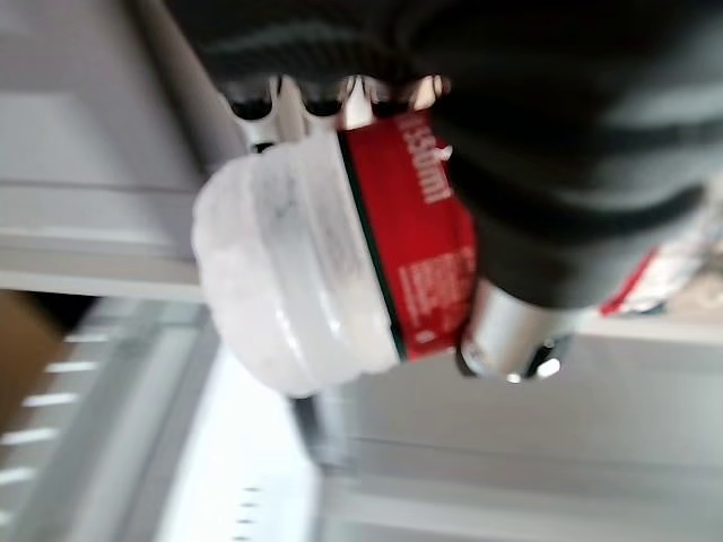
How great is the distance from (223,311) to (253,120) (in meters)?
0.08

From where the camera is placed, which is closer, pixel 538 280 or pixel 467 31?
pixel 467 31

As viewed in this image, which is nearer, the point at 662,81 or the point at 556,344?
the point at 662,81

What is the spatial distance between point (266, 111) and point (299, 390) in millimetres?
105

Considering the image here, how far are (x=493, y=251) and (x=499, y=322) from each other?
0.02 meters

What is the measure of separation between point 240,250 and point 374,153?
0.05m

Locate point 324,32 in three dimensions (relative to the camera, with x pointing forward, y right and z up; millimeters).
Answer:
(68, -9, 50)

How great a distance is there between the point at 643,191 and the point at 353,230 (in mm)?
67

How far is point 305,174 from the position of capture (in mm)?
106

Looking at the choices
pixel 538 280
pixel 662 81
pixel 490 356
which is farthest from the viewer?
pixel 490 356

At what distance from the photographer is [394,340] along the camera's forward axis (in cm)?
11.1

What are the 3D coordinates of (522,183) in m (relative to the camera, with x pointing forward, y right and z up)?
(0.059, 0.025, 0.018)

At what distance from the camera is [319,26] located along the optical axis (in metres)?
0.07

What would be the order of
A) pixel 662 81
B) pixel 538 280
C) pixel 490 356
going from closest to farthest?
pixel 662 81, pixel 538 280, pixel 490 356

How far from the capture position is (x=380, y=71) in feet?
0.26

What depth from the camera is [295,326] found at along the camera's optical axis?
107mm

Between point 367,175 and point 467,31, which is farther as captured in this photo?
point 367,175

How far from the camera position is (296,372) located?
0.12 meters

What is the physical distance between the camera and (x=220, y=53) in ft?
0.26

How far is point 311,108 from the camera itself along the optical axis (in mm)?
140

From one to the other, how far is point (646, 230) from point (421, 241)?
0.176ft

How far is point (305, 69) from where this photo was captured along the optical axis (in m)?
0.08

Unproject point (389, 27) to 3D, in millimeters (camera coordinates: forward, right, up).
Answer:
(60, 3, 45)
